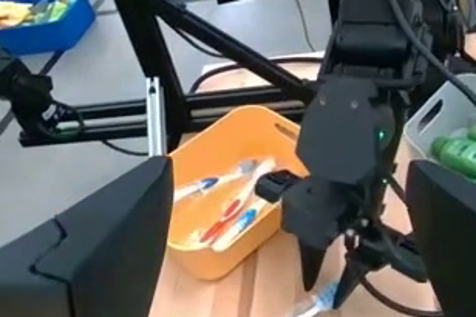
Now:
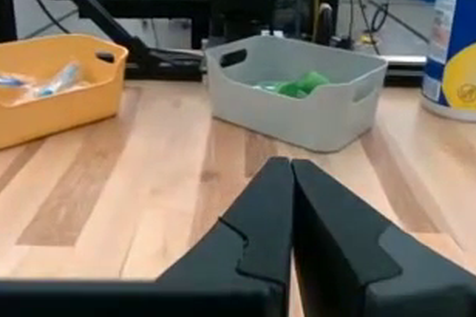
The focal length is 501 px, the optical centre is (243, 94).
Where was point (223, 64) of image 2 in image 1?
[420, 128]
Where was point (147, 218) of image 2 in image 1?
out of view
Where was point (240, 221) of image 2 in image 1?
on the gripper
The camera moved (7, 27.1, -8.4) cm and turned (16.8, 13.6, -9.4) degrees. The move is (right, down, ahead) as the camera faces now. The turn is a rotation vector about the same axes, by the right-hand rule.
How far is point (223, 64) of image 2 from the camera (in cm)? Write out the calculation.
In image 1: (420, 128)
Lens distortion: small
With the camera's turn undone = (420, 128) rotated by (-16.8, -13.6, 9.4) degrees = (282, 297)
Shift in y = 297 - 64 = 233 px
Pixels from centre = 297 - 94 = 203 px
Depth = (focal length · move down - pixels from centre · move ahead) / shift = (501 · 27.1 - 203 · (-8.4)) / 233 = (13577.1 - (-1705.2)) / 233 = 15282.3 / 233 = 65.6 cm
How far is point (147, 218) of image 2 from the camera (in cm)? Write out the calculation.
In image 1: out of view, so can't triangulate
Depth by eye ≈ 42.1 cm
